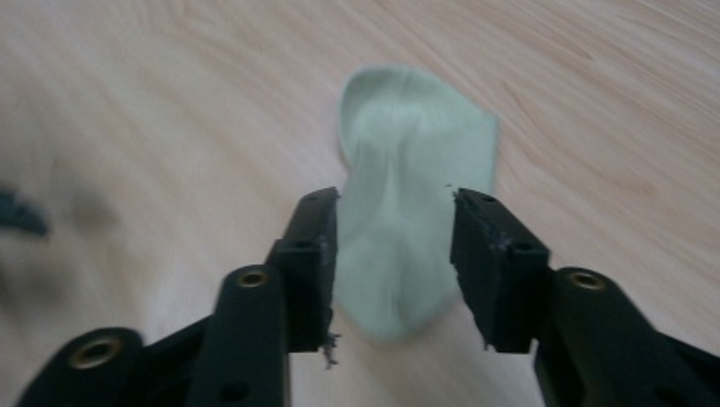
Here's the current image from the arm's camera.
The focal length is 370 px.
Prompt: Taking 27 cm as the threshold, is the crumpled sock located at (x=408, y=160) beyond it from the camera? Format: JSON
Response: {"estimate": false}

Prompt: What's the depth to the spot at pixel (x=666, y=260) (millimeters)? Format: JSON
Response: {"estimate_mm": 177}

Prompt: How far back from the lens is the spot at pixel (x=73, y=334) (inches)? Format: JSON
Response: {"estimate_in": 6.5}

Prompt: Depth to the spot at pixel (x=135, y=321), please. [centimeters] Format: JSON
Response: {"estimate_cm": 16.7}

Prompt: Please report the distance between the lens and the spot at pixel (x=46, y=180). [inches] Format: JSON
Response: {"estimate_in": 7.8}

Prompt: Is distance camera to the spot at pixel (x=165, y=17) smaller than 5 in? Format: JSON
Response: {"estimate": false}

